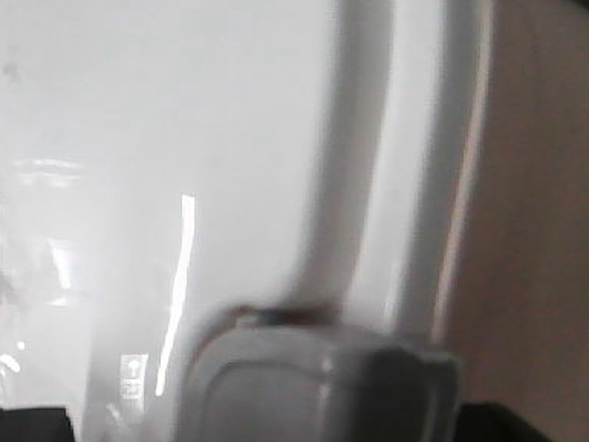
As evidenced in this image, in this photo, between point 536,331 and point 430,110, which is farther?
point 536,331

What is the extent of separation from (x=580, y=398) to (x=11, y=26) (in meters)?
0.133

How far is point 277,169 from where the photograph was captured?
9.7 centimetres

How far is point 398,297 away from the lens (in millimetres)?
94

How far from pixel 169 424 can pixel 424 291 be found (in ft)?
0.148

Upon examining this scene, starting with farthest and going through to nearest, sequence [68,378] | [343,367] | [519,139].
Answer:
[68,378] → [519,139] → [343,367]

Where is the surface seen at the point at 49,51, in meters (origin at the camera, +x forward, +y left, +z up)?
(0.143, 0.046, 0.032)

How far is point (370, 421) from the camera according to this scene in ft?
0.286

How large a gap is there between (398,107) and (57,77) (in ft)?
0.247

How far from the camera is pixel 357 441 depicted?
8.7cm

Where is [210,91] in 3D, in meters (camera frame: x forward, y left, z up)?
(0.108, 0.012, 0.018)

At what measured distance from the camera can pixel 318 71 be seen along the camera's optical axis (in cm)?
9.3

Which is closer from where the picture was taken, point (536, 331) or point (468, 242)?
point (468, 242)

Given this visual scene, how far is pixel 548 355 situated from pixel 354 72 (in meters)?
0.068

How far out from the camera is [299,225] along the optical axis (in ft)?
0.312

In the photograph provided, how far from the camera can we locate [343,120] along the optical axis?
0.305 feet

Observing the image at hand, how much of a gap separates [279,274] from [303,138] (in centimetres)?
1.8

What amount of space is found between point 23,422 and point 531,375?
82 mm

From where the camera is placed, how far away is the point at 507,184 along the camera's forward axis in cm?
11.1

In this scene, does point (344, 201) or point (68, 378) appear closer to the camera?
point (344, 201)

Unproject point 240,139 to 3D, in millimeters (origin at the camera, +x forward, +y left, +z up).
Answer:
(103, 7, 11)

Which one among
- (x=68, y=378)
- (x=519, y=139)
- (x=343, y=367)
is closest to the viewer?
(x=343, y=367)

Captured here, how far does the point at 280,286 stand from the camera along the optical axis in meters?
0.097
